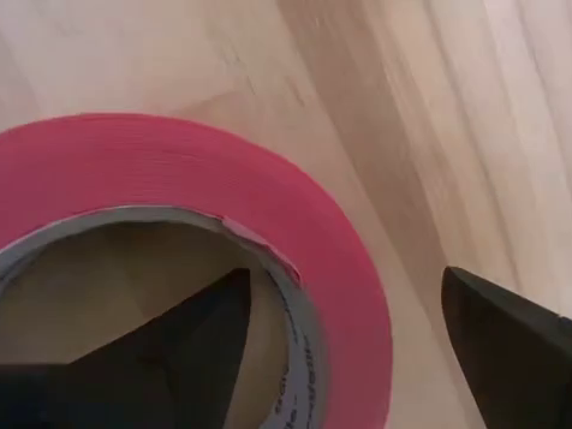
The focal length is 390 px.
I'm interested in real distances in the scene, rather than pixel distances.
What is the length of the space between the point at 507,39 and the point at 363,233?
90mm

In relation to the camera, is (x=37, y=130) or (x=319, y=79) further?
(x=319, y=79)

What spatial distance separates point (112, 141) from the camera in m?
0.078

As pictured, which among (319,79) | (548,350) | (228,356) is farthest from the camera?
(319,79)

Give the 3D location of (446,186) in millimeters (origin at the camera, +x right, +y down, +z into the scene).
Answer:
(56, -10, 132)

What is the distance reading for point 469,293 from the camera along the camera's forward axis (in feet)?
0.284

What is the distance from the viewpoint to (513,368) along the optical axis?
7.1 cm

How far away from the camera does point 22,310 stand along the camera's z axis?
9.9cm

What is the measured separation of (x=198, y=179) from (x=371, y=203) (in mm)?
62

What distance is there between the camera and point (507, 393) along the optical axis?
0.073 m

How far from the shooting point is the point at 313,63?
11.6cm

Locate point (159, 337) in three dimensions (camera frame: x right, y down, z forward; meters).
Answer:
(-0.021, 0.021, 0.067)

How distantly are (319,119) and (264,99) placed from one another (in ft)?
0.056

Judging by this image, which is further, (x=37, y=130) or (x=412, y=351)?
(x=412, y=351)

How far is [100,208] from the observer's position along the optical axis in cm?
7.8

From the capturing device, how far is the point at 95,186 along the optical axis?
0.078m

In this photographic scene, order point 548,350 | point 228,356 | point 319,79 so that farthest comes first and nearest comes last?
point 319,79 → point 228,356 → point 548,350

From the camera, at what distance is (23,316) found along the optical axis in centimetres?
9.9

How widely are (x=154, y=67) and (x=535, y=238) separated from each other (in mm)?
146

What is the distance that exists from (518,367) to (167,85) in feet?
0.340

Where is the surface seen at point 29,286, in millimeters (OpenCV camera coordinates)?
(-62, 18, 99)

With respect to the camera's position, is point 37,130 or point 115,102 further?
point 115,102

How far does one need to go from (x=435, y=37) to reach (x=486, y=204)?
6.1 centimetres
